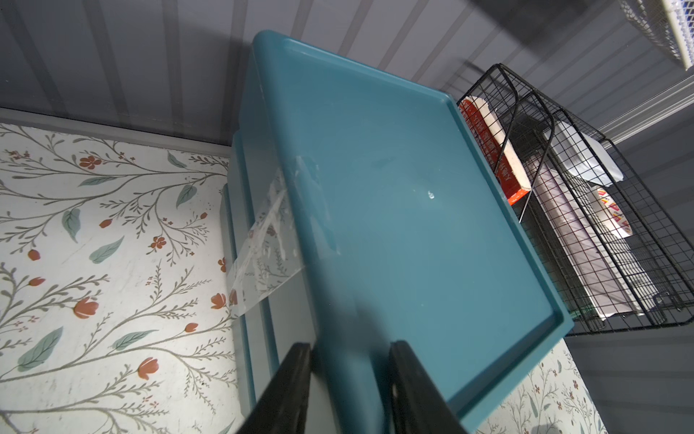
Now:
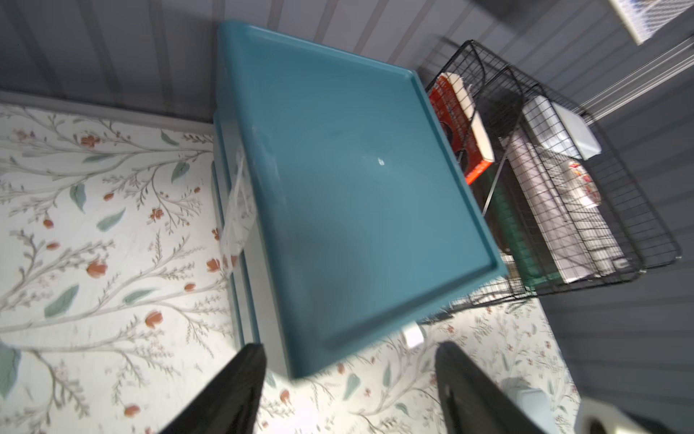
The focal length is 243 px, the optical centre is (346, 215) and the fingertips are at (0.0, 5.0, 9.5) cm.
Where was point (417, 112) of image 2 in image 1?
[458, 140]
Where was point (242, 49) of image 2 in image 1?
[280, 65]
